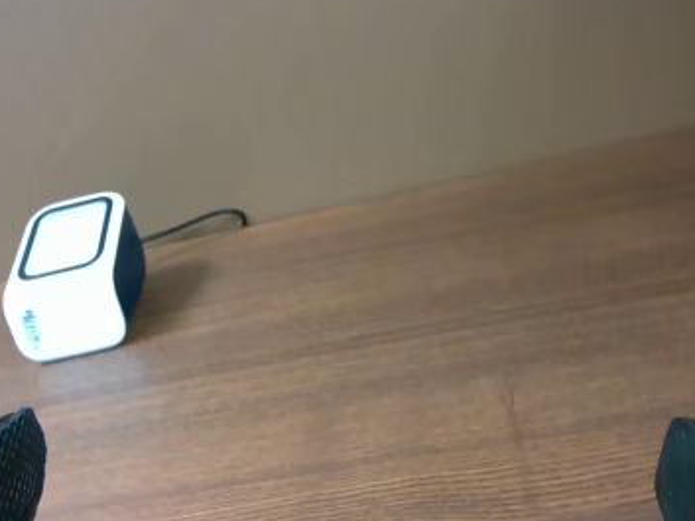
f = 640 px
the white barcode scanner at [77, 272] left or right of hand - Left.
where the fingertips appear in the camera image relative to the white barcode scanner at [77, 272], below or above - Below.
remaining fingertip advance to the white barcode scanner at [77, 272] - 34.8 centimetres.
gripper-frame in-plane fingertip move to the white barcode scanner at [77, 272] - Left: 21.0 centimetres, down: 17.1 centimetres.
